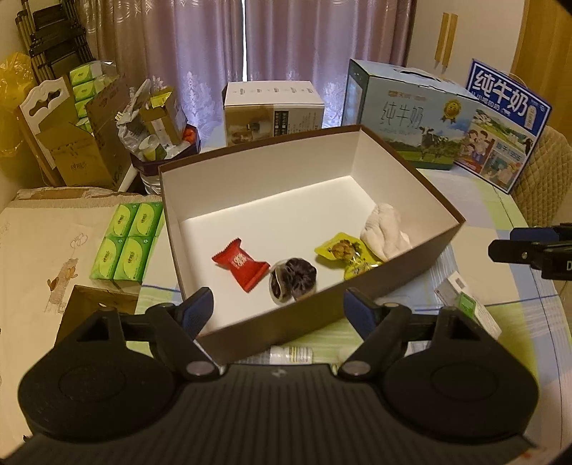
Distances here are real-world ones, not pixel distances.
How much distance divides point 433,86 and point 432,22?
2.500ft

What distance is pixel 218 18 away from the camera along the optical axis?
1.036 meters

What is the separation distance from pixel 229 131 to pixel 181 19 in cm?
116.4

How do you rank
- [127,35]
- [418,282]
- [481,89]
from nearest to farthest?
[418,282]
[481,89]
[127,35]

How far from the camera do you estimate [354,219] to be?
0.441m

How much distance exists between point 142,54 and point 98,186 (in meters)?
0.865

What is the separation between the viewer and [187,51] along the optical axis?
1178mm

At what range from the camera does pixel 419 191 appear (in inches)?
13.90

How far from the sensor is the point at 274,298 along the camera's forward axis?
13.33 inches

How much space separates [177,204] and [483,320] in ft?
1.603

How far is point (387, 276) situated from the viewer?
27.6 cm

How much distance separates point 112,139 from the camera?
89.2 centimetres

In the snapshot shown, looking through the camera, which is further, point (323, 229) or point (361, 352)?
point (323, 229)

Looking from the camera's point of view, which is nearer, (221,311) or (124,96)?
(221,311)

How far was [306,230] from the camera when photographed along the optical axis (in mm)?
421

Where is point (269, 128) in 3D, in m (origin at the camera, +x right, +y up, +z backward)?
(-0.018, 0.182, -0.468)

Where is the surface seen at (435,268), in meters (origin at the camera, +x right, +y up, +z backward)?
(0.255, -0.068, -0.376)

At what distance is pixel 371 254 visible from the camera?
380 mm

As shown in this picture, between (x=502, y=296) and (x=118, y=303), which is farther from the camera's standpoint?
(x=118, y=303)

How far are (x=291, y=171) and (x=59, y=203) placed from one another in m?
1.040

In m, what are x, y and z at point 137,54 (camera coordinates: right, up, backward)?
(-0.821, 1.003, -1.153)

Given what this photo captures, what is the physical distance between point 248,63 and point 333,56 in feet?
1.476

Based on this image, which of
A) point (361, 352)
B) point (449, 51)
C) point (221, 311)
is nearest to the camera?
point (361, 352)
